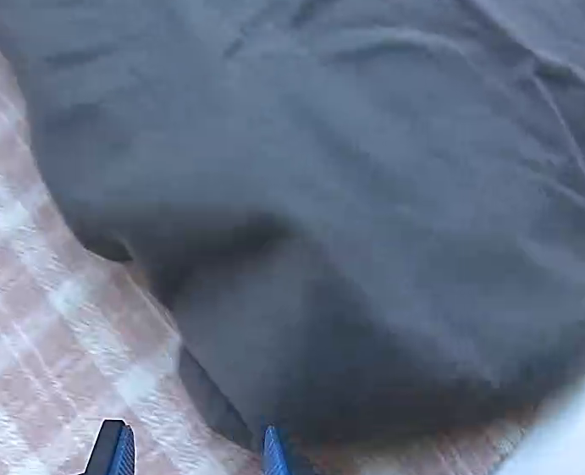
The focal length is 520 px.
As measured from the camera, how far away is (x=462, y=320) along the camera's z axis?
0.493 feet

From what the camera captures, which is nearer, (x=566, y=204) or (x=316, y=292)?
(x=316, y=292)

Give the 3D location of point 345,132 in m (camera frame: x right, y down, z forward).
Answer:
(0.018, -0.034, 0.168)

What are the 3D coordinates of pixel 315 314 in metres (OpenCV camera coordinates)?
(0.006, 0.020, 0.138)

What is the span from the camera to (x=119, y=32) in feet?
0.554

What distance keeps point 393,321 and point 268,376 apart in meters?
0.037

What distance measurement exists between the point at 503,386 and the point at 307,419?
0.063 meters

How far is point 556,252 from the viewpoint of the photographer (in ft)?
0.568

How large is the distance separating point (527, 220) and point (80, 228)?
151mm

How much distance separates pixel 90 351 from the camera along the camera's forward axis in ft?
0.482

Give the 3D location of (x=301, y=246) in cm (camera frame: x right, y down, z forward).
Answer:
(0.3, 0.2, 14.2)

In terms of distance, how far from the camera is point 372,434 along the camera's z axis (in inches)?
5.87

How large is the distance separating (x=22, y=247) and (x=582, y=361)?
0.198 m

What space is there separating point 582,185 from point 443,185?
6.9cm

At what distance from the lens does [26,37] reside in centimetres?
16.9

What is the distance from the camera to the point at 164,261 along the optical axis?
14.7cm

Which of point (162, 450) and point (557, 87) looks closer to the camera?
point (162, 450)

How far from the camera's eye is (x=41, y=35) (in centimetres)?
16.9

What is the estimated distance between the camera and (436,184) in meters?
0.168

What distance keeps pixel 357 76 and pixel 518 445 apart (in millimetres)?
139
